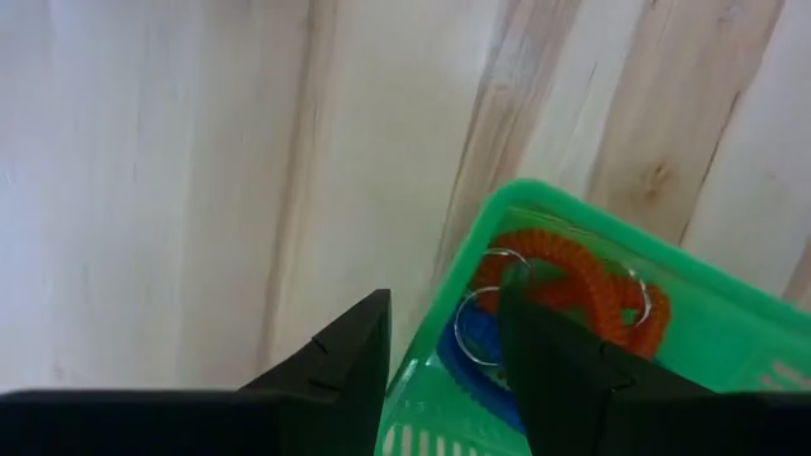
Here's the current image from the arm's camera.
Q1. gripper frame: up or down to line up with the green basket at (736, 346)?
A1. down

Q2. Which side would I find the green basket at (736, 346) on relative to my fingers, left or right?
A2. right

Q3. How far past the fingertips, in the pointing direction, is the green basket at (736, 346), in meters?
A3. approx. 0.028m

